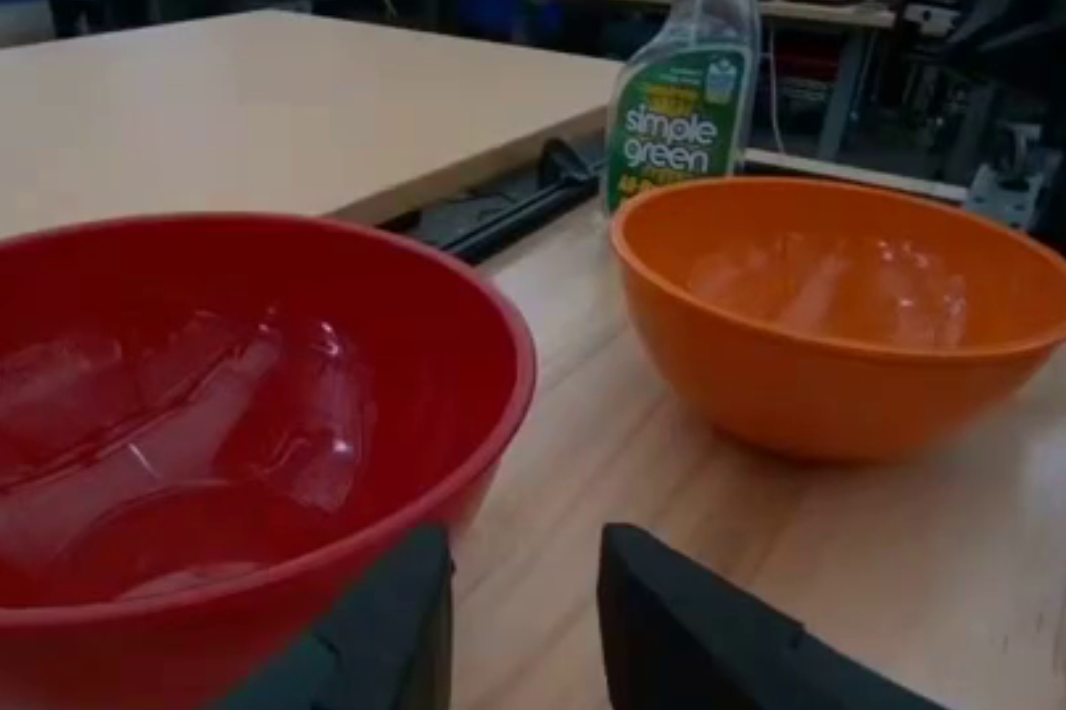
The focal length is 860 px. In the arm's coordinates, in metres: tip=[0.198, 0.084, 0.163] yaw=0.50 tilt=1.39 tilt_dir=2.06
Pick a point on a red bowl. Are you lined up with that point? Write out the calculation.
Red bowl: at (120, 439)
Where the gripper would land if lowered vertically: below the picture
Gap right in the picture: about -0.155 m
Gap up in the picture: about 0.231 m
Picture right, in the arm's axes = (cos(yaw), sin(yaw)) = (cos(0.50), sin(0.50)) = (0.878, 0.479)
Picture up, in the arm's axes = (-sin(yaw), cos(yaw)) = (-0.479, 0.878)
Move = gap right * picture right + gap up * picture up = -0.155 * (0.878, 0.479) + 0.231 * (-0.479, 0.878) = (-0.247, 0.129) m
Target = tip + move = (0.198, 0.084) + (-0.247, 0.129) = (-0.049, 0.213) m
Distance to move = sqrt((-0.247)^2 + 0.129^2) = 0.279 m
Lined up (within 0.02 m)? 0.279 >= 0.02, so no
